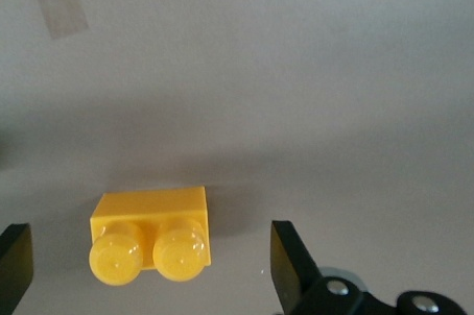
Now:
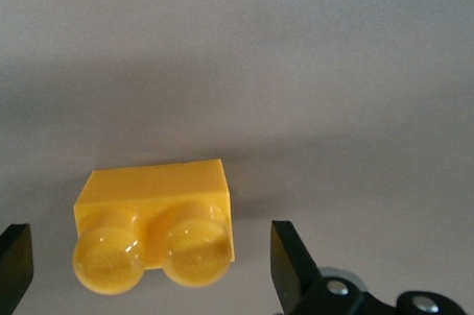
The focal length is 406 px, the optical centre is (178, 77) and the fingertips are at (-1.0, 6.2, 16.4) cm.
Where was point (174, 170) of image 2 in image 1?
[167, 194]
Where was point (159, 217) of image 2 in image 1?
[154, 228]
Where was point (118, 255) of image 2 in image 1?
[122, 255]
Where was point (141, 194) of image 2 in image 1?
[140, 211]
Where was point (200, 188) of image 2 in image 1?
[186, 207]
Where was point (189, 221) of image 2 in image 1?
[176, 232]
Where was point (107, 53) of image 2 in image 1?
[117, 101]
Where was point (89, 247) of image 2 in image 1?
[101, 250]
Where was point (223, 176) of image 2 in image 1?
[204, 199]
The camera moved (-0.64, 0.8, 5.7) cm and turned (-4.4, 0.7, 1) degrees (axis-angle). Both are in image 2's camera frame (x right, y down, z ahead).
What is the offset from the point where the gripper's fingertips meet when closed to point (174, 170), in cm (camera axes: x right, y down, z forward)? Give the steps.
Match in image 1: (167, 194)
Lens distortion: small
With the camera's turn undone = (167, 194) rotated by (4.4, -0.7, -1) degrees = (164, 161)
Parallax in x = 164 - 174 = -10 px
Pixels from centre = 164 - 178 = -14 px
Depth = (focal length * move right - pixels from centre * move ahead) / parallax = (406 * (-0.64) - (-14) * 5.7) / (-10) = (-259.84 - (-79.8)) / (-10) = -180.04 / (-10) = 18.0 cm
Right of the camera = (x - centre x) * depth / focal length = (174 - 178) * 18.0 / 406 = -0.2 cm
Down from the camera = (y - centre y) * depth / focal length = (170 - 77) * 18.0 / 406 = 4.1 cm
Offset = (right, down, depth) - fingertips = (-0.2, 4.1, 18.0) - (-1.0, 6.2, 16.4) = (0.8, -2.1, 1.6) cm
Between the fingers? no
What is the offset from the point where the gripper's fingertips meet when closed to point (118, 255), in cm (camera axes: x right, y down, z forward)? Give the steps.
Match in image 1: (122, 255)
Lens distortion: small
With the camera's turn undone = (122, 255) rotated by (4.4, -0.7, -1) degrees = (121, 220)
Parallax in y = 220 - 255 = -35 px
Pixels from centre = 220 - 77 = 143 px
Depth = (focal length * move down - pixels from centre * move ahead) / parallax = (406 * 0.8 - 143 * 5.7) / (-35) = (324.8 - 815.1) / (-35) = -490.3 / (-35) = 14.0 cm
Right of the camera = (x - centre x) * depth / focal length = (118 - 178) * 14.0 / 406 = -2.1 cm
Down from the camera = (y - centre y) * depth / focal length = (255 - 77) * 14.0 / 406 = 6.1 cm
Offset = (right, down, depth) - fingertips = (-2.1, 6.1, 14.0) - (-1.0, 6.2, 16.4) = (-1.1, -0.1, -2.4) cm
Between the fingers? yes
